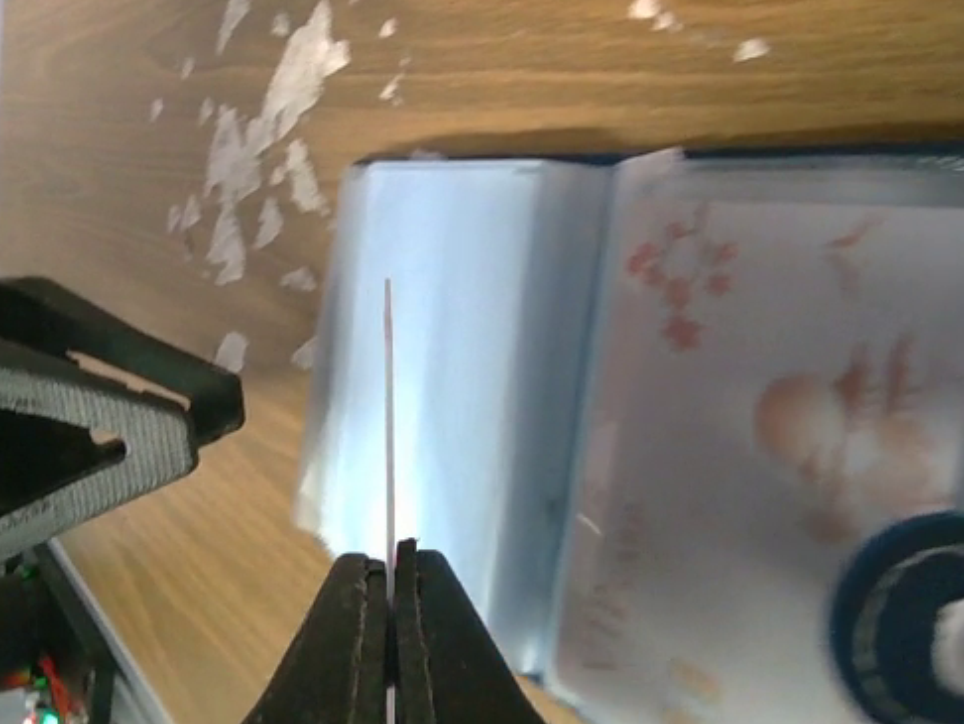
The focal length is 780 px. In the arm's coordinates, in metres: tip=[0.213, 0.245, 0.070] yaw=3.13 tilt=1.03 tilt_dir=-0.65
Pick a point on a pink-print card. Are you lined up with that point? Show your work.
Pink-print card: pixel (792, 362)
Spot straight below the gripper: (635, 546)
Gap right in the picture ≈ 0.027 m
Gap up in the picture ≈ 0.028 m
Picture right, in the arm's axes = (cos(yaw), sin(yaw)) = (cos(3.13), sin(3.13)) = (-1.000, 0.012)
Picture up, in the arm's axes = (-sin(yaw), cos(yaw)) = (-0.012, -1.000)
Move = gap right × picture right + gap up × picture up = 0.027 × (-1.000, 0.012) + 0.028 × (-0.012, -1.000) = (-0.027, -0.028) m
Target = tip + move = (0.213, 0.245) + (-0.027, -0.028) = (0.186, 0.217) m
Distance to move = √((-0.027)² + (-0.028)²) = 0.039 m
Lined up (within 0.02 m)? 0.039 ≥ 0.02, so no
